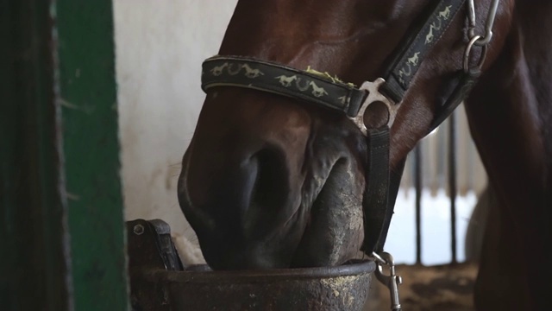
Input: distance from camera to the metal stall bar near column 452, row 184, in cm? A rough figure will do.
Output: Depth: 230cm.
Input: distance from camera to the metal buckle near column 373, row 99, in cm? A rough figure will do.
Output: Depth: 110cm.
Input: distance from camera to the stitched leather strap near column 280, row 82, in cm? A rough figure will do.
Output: Depth: 106cm.
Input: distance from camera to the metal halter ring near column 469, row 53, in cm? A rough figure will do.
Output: Depth: 118cm.
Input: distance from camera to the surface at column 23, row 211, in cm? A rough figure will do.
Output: Depth: 72cm.
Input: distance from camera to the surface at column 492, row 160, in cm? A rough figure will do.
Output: Depth: 135cm.
